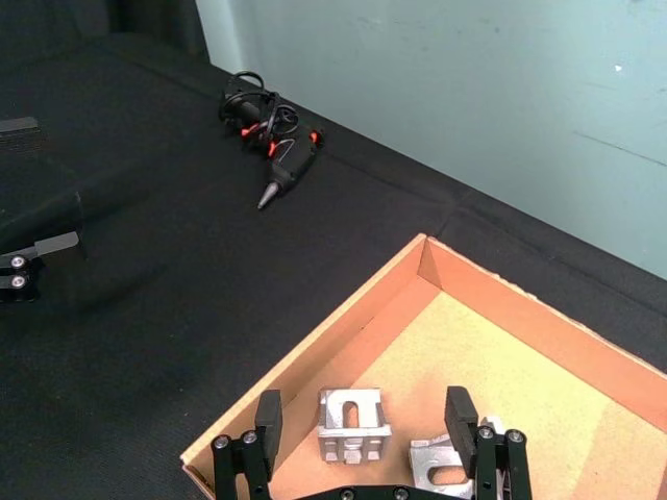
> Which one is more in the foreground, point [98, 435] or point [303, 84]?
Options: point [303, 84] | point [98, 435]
point [98, 435]
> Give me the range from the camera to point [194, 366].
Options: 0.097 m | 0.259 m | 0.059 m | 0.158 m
0.259 m
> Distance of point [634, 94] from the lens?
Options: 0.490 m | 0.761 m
0.490 m
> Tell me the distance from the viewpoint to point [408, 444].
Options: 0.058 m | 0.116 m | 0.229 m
0.229 m
